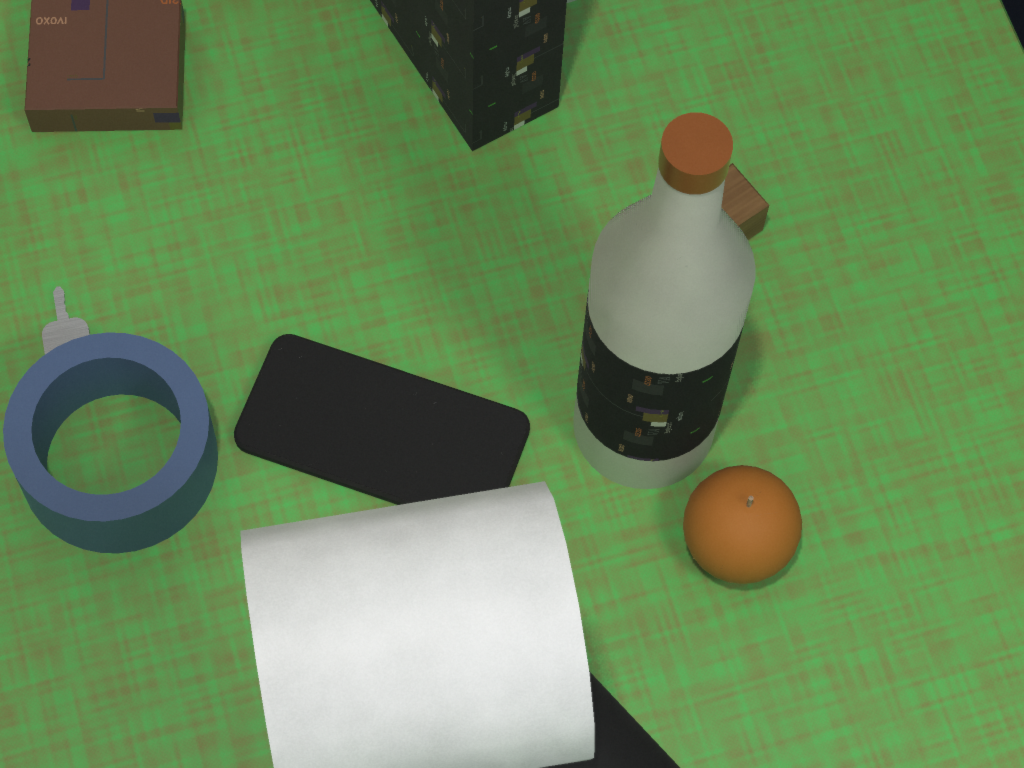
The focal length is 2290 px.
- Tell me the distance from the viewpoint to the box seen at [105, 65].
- It's roughly 4.2 feet from the lens.
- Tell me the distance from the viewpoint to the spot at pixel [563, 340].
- It's roughly 4.1 feet from the lens.
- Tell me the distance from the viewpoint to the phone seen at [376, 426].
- It's roughly 4.0 feet from the lens.
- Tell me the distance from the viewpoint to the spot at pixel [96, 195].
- It's roughly 4.2 feet from the lens.
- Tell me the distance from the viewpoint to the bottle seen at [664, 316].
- It's roughly 3.4 feet from the lens.
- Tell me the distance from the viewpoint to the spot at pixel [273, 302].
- It's roughly 4.1 feet from the lens.
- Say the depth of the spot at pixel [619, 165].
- About 4.2 feet from the camera.
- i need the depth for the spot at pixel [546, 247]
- Close to 4.2 feet.
